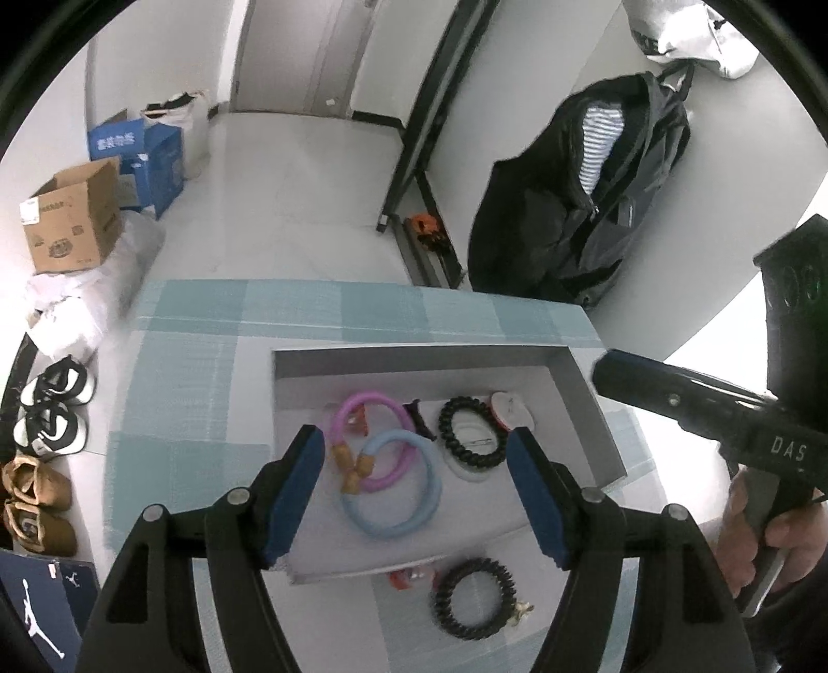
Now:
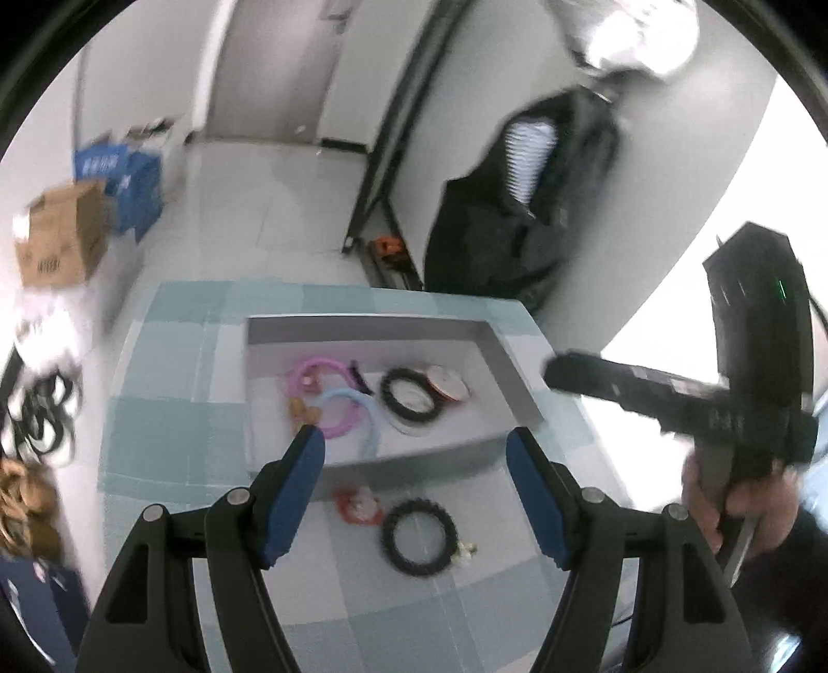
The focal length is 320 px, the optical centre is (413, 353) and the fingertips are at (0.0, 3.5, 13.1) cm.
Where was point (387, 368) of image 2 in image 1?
[446, 398]
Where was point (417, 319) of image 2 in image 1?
[483, 347]
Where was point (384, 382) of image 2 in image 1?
[442, 415]
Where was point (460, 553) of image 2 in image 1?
[517, 614]
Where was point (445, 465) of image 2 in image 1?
[509, 520]
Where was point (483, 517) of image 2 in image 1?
[545, 577]
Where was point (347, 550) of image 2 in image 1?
[397, 620]
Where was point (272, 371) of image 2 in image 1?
[308, 404]
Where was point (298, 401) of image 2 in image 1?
[345, 449]
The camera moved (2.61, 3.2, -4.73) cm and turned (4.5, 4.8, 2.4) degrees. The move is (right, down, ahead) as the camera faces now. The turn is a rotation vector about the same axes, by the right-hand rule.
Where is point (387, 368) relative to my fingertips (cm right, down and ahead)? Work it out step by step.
In image 1: (446, 398)
Lens distortion: small
Without the rotation = (446, 398) rotated by (-4.5, -4.8, -2.4) degrees = (422, 423)
Parallax in y = 423 - 368 = 55 px
Pixels from centre = 423 - 353 = 70 px
Depth = (focal length * move down - pixels from centre * move ahead) / parallax = (320 * 3.2 - 70 * (-4.73)) / 55 = (1024 - (-331.1)) / 55 = 1355.1 / 55 = 24.6 cm
Right of the camera = (x - centre x) * depth / focal length = (387 - 413) * 24.6 / 320 = -2.0 cm
Down from the camera = (y - centre y) * depth / focal length = (368 - 353) * 24.6 / 320 = 1.2 cm
From the fingertips = (right, down, depth) - fingertips = (-2.0, 1.2, 24.6) - (0.0, 3.5, 13.1) = (-2.0, -2.3, 11.5) cm
Would closing now pinch that exact spot? no
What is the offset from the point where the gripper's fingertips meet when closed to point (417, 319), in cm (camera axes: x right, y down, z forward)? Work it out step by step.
In image 1: (483, 347)
Lens distortion: small
Without the rotation = (483, 347) rotated by (-4.5, -4.8, -2.4) degrees = (456, 370)
Parallax in y = 370 - 319 = 51 px
Pixels from centre = 370 - 353 = 17 px
Depth = (focal length * move down - pixels from centre * move ahead) / parallax = (320 * 3.2 - 17 * (-4.73)) / 51 = (1024 - (-80.41)) / 51 = 1104.41 / 51 = 21.7 cm
Right of the camera = (x - centre x) * depth / focal length = (417 - 413) * 21.7 / 320 = 0.3 cm
Down from the camera = (y - centre y) * depth / focal length = (319 - 353) * 21.7 / 320 = -2.3 cm
From the fingertips = (right, down, depth) - fingertips = (0.3, -2.3, 21.7) - (0.0, 3.5, 13.1) = (0.3, -5.8, 8.6) cm
Would closing now pinch that exact spot? no
